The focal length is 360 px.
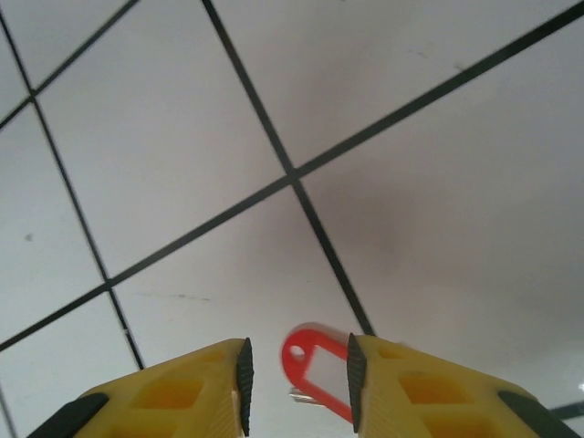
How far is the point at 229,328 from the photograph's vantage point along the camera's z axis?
0.461 feet

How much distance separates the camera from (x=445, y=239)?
0.112 m

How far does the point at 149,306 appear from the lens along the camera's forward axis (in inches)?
6.06

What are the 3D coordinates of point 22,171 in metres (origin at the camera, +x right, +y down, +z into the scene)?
(-0.135, -0.026, 0.178)

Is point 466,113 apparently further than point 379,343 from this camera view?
Yes

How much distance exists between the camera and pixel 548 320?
10.4cm

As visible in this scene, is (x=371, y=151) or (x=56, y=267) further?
(x=56, y=267)

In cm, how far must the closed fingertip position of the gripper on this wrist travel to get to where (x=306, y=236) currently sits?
4.6

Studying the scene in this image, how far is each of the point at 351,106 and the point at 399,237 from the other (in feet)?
0.153

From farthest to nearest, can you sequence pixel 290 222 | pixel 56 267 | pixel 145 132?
pixel 56 267 > pixel 145 132 > pixel 290 222

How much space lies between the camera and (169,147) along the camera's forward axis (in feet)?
0.482

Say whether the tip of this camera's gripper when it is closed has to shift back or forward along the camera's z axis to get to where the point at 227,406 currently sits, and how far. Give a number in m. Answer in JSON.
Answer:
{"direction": "back", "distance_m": 0.027}

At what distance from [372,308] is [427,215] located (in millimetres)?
36

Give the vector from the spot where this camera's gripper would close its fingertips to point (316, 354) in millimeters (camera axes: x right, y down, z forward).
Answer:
(7, 12, 34)

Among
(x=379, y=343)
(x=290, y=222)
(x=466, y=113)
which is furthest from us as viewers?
(x=290, y=222)

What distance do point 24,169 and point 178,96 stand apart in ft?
0.318

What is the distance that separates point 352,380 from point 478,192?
0.219 feet

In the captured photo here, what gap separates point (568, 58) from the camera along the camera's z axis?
0.100m

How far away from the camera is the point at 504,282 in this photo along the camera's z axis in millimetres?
107

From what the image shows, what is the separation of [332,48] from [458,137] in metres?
0.051

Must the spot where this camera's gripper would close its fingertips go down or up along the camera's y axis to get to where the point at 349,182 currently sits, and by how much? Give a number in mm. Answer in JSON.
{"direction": "up", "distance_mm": 48}

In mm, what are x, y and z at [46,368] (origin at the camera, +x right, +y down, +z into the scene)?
(-123, 73, 178)

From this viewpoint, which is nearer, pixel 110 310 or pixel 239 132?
pixel 239 132

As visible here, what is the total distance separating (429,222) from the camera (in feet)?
0.374

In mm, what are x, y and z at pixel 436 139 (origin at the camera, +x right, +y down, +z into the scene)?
(45, -26, 112)

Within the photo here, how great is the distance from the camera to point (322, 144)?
125 mm

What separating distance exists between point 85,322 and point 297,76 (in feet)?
0.477
